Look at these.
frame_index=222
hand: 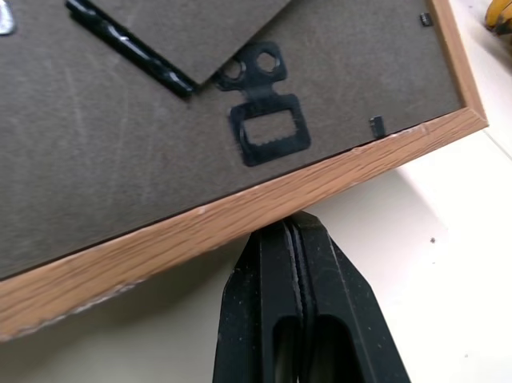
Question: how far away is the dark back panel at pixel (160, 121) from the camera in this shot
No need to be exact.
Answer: The dark back panel at pixel (160, 121) sits about 68 mm away.

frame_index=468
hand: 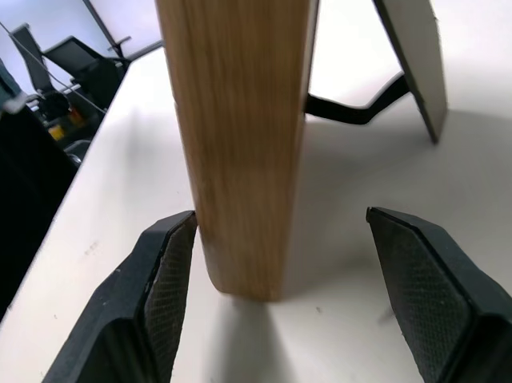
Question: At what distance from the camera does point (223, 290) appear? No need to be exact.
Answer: It's about 112 mm away.

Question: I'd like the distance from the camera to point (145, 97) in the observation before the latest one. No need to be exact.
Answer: 70 mm from the camera.

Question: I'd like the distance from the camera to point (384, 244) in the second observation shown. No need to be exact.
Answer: 89 mm, roughly.

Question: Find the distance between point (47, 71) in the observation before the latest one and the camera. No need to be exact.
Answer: I'd estimate 66 mm.

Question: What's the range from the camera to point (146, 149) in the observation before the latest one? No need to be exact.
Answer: 66 mm from the camera.

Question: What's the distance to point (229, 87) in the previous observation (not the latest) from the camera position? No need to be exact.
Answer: 81 mm or so.

